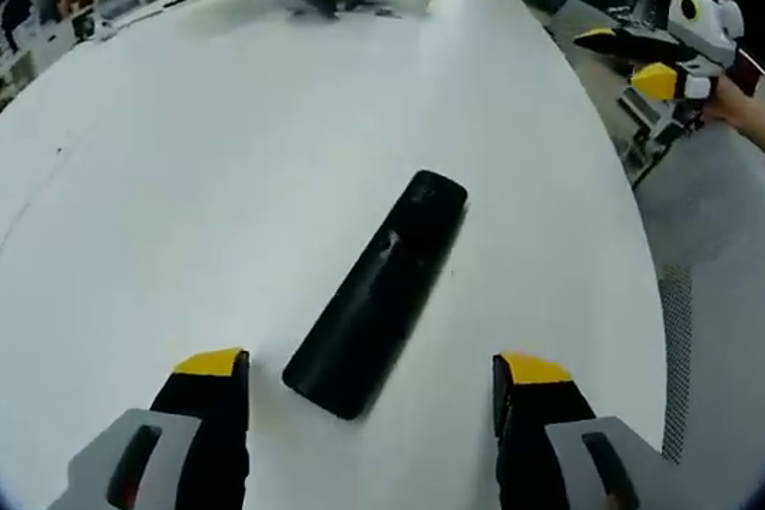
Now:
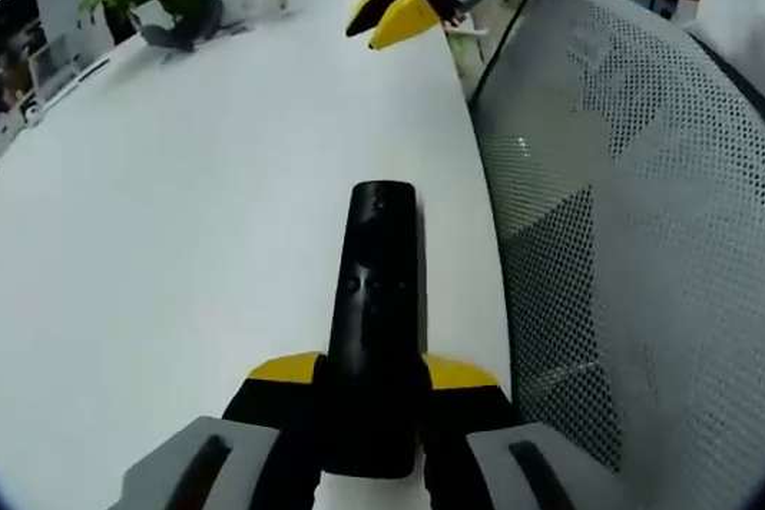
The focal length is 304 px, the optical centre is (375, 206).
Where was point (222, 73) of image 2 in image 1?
[400, 64]
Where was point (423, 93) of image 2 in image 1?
[605, 168]
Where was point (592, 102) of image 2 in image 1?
[727, 234]
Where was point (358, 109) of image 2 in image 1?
[570, 172]
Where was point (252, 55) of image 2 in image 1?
[425, 53]
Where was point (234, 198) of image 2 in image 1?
[503, 247]
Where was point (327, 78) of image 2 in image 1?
[527, 119]
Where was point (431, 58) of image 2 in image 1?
[594, 124]
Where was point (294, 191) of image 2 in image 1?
[555, 253]
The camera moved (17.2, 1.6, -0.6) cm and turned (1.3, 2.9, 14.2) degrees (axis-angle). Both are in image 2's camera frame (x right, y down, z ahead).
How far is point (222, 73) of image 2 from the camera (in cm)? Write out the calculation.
Same point in image 1: (400, 64)
Lens distortion: too large to triangulate
Depth: about 33.4 cm
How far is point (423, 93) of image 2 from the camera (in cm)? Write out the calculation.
Same point in image 1: (605, 168)
Lens distortion: too large to triangulate
Depth: about 27.8 cm
